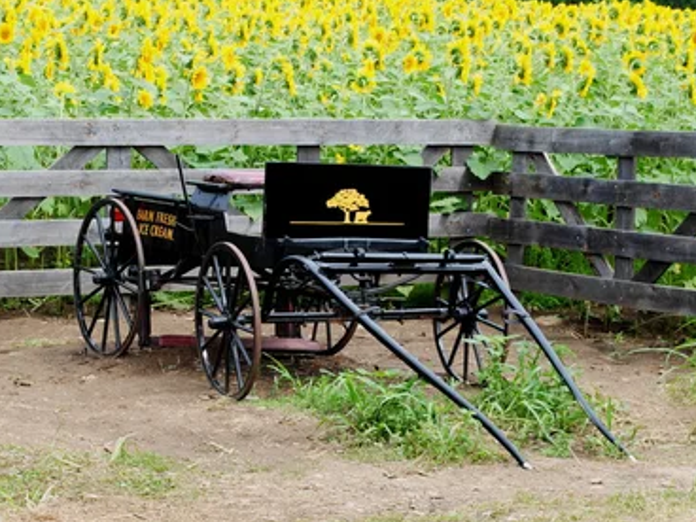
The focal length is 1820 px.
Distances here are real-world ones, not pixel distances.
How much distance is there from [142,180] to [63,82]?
1356 millimetres

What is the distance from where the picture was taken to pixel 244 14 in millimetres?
16283

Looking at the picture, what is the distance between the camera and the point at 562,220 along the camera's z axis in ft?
36.8

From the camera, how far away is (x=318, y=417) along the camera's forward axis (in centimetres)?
759

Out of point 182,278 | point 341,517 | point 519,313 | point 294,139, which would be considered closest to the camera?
point 341,517

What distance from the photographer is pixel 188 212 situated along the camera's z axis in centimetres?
867

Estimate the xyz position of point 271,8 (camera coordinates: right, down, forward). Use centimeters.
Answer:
(-69, -229, 1649)

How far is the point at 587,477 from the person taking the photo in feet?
22.1

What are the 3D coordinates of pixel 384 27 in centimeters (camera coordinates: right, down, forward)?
(32, -205, 1600)

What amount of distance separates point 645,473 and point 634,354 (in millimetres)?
3040

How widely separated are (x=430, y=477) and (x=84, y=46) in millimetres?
7736

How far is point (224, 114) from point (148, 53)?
72cm

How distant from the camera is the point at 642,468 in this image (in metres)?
6.92

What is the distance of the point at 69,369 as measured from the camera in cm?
897

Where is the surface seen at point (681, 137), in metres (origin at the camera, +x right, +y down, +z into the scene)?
(1.84, -0.68, 10.04)

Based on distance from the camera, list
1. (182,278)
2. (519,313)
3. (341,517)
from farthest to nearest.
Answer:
1. (182,278)
2. (519,313)
3. (341,517)

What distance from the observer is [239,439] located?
733 centimetres

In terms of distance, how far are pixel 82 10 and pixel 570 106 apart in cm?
530

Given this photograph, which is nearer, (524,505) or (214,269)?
(524,505)

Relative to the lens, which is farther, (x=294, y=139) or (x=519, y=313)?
(x=294, y=139)

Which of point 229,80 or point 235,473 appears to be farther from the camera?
point 229,80

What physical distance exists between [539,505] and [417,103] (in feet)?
20.6

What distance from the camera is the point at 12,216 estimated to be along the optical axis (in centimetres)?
1030
